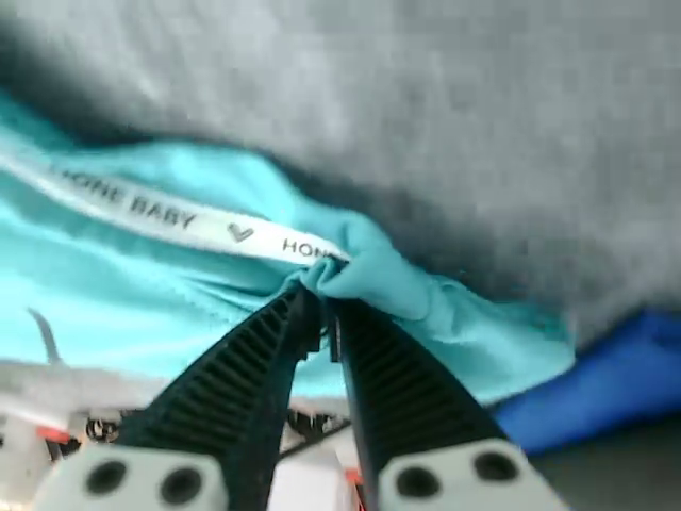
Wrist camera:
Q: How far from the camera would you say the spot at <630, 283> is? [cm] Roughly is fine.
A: 12 centimeters
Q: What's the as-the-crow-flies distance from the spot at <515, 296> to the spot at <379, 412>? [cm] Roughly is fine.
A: 6 centimeters
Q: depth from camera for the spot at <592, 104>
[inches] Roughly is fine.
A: 3 inches
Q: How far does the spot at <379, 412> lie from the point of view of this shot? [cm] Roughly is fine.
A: 9 centimeters
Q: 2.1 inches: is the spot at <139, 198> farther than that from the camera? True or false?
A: true
